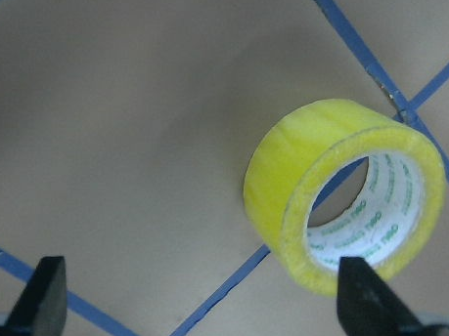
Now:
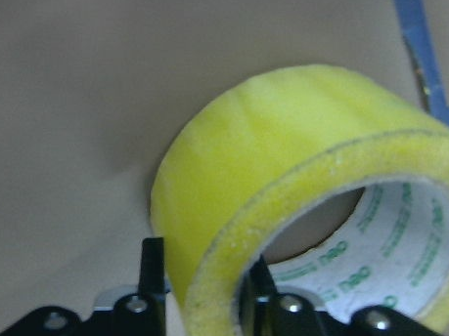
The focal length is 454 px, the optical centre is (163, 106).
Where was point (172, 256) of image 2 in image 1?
[272, 222]
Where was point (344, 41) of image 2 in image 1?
[333, 83]
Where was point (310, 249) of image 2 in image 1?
[345, 210]
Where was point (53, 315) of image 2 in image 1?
on the gripper
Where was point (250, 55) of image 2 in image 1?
[283, 104]
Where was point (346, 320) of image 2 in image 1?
[380, 242]
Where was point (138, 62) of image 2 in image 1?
[225, 124]
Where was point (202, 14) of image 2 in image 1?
[253, 91]
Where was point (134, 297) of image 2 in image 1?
on the gripper
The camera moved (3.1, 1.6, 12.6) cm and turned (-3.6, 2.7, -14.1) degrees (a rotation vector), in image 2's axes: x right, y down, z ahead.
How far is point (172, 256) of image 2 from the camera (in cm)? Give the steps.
Same point in image 1: (272, 222)
Lens distortion: small
Corrected for the turn = (272, 222) rotated by (3.6, -2.7, 14.1) degrees = (221, 211)
Parallax in x = 221 - 172 = 49 px
Pixels from centre = 221 - 163 = 58 px
Depth = (focal length * move right - pixels from centre * move ahead) / parallax = (454 * 3.1 - 58 * 12.6) / 49 = (1407.4 - 730.8) / 49 = 676.6 / 49 = 13.8 cm
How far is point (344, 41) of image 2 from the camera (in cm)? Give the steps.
Same point in image 1: (333, 83)
Lens distortion: small
Corrected for the turn = (333, 83) rotated by (3.6, -2.7, 14.1) degrees = (313, 94)
Parallax in y = 94 - 41 = 53 px
Pixels from centre = 94 - 106 = -12 px
Depth = (focal length * move down - pixels from centre * move ahead) / parallax = (454 * 1.6 - (-12) * 12.6) / 53 = (726.4 - (-151.2)) / 53 = 877.6 / 53 = 16.6 cm
